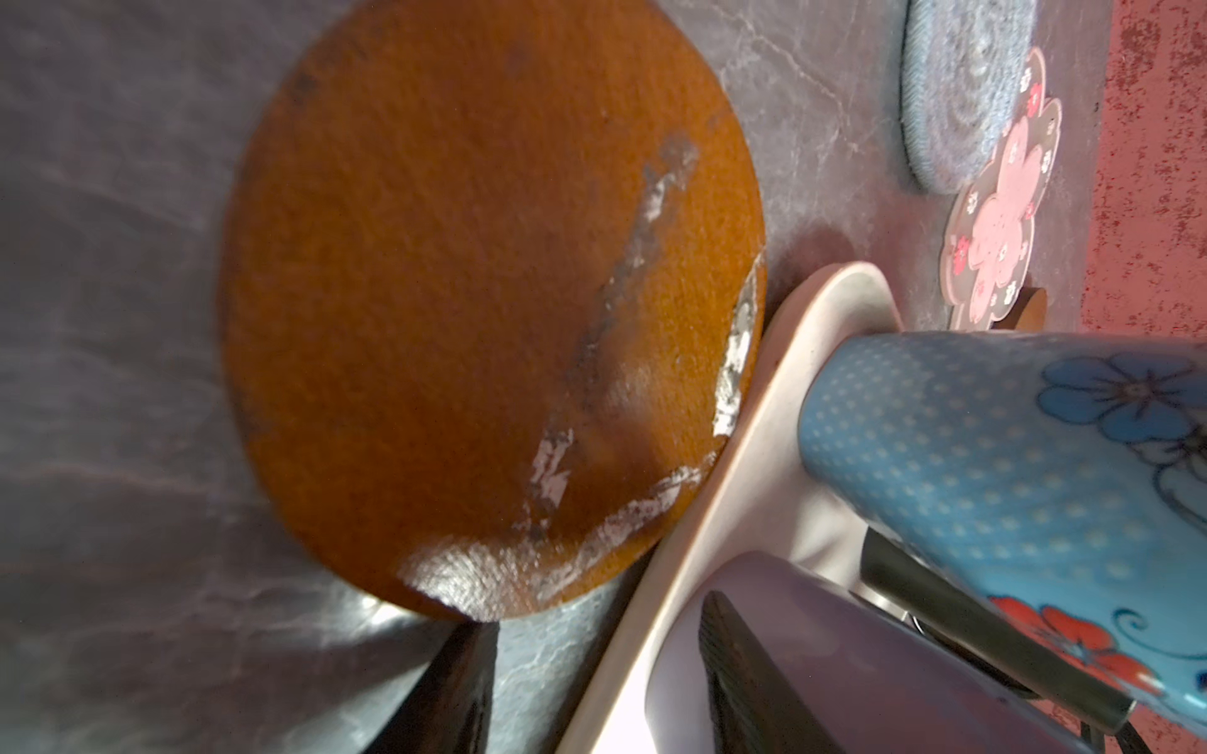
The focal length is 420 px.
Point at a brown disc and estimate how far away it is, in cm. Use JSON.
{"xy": [542, 441], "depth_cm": 8.2}
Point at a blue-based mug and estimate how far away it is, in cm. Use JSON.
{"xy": [1016, 451], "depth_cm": 10.1}
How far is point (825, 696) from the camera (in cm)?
10.7
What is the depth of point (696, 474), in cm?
10.9
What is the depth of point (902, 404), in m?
0.126
